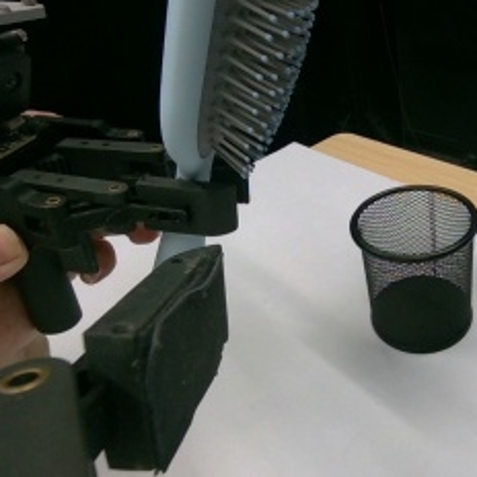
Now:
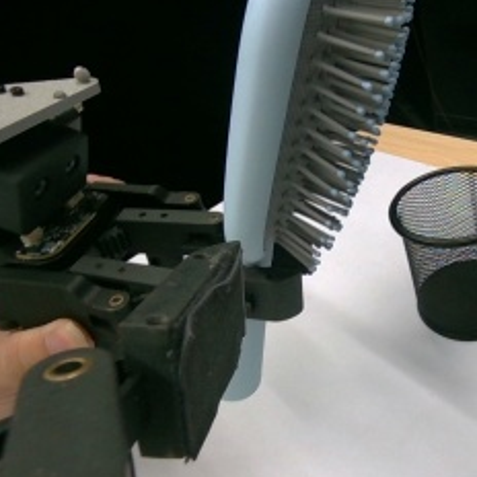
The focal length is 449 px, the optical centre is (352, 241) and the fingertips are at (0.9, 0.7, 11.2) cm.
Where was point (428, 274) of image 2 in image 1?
[383, 287]
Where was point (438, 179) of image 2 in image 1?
[400, 196]
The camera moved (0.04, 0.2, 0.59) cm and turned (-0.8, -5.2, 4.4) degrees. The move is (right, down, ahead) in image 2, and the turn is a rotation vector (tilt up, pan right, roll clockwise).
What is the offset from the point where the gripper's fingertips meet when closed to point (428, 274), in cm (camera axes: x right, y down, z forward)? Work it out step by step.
Same point in image 1: (383, 287)
Lens distortion: small
Corrected for the turn = (383, 287) rotated by (0.8, 5.2, -4.4) degrees = (427, 277)
Shift in y = 277 - 274 = 3 px, too small to triangulate
Depth by eye ~ 30.0 cm
Right of the camera = (x - centre x) * depth / focal length = (428 - 352) * 30.0 / 449 = 5.1 cm
Down from the camera = (y - centre y) * depth / focal length = (274 - 241) * 30.0 / 449 = 2.2 cm
Offset = (right, down, depth) - fingertips = (5.1, 2.2, 30.0) - (0.9, 0.7, 11.2) = (4.2, 1.5, 18.8) cm
Between the fingers? no
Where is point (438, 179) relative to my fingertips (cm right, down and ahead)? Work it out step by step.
Same point in image 1: (400, 196)
Lens distortion: small
Corrected for the turn = (400, 196) rotated by (0.8, 5.2, -4.4) degrees = (438, 184)
Shift in y = 184 - 179 = 5 px, too small to triangulate
Depth by eye ~ 33.7 cm
Right of the camera = (x - centre x) * depth / focal length = (438 - 352) * 33.7 / 449 = 6.5 cm
Down from the camera = (y - centre y) * depth / focal length = (179 - 241) * 33.7 / 449 = -4.7 cm
Offset = (right, down, depth) - fingertips = (6.5, -4.7, 33.7) - (0.9, 0.7, 11.2) = (5.6, -5.4, 22.5) cm
Between the fingers? no
